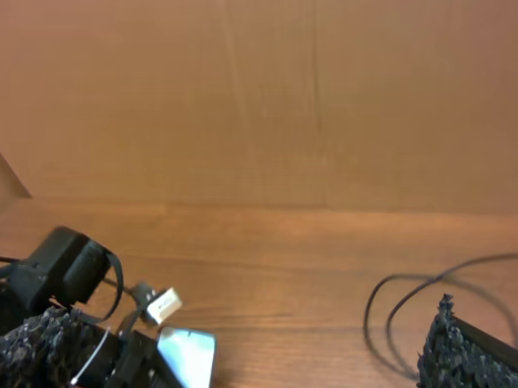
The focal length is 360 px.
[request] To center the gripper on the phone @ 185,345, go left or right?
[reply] Should be left.
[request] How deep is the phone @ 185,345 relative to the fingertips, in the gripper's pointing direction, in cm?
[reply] Approx. 24.7 centimeters.
